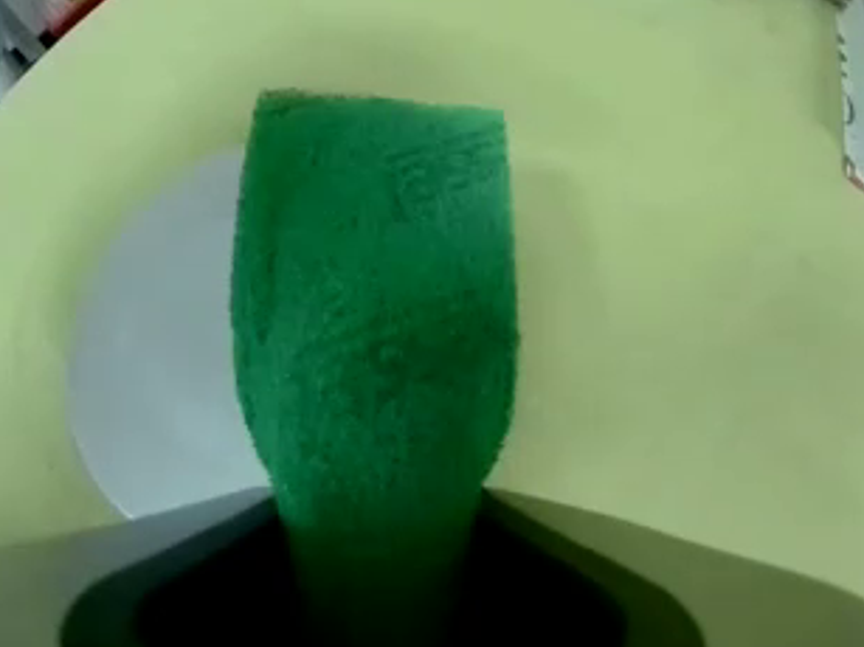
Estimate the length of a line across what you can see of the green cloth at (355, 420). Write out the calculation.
True size ~ 4.9 cm
Opposite edges: (246, 420), (510, 420)
Apparent size = 510 - 246 = 264 px
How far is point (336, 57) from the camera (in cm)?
20.2
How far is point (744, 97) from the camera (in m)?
0.17
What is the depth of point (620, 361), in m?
0.13
